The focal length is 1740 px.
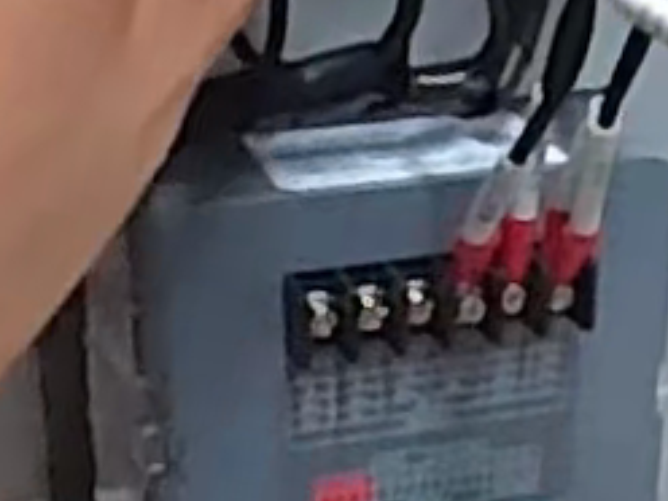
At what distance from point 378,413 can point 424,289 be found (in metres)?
0.025

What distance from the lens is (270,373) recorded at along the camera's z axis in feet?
0.962

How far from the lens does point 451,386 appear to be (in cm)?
30.3

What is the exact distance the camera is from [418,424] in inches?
11.95

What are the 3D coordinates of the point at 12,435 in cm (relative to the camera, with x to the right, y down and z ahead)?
(-5.8, 3.3, 31.5)

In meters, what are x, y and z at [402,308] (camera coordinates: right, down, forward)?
(0.011, 0.010, 0.287)

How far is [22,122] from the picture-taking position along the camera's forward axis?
19.1cm

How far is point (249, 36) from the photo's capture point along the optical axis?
28.1 centimetres

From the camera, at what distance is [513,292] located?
292 millimetres

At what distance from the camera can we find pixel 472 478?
31.0 cm

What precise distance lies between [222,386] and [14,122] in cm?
10.9

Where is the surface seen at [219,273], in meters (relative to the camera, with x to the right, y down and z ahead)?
(-0.019, 0.004, 0.288)

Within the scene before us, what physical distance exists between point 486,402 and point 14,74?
0.140 metres

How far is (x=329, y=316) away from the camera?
284 mm

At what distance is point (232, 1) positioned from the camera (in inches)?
9.12
